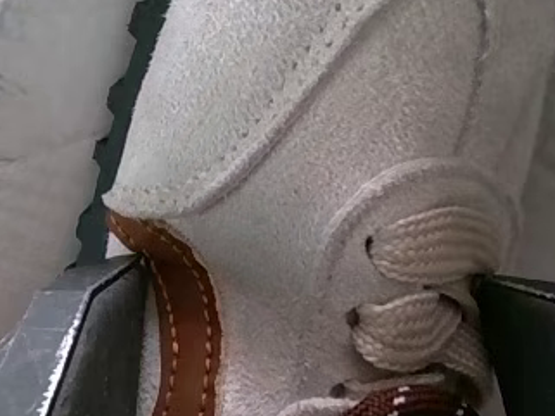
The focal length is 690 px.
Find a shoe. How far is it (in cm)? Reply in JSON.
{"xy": [324, 166], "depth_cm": 8.6}
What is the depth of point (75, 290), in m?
0.085
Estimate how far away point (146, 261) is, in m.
0.097
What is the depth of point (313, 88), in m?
0.083
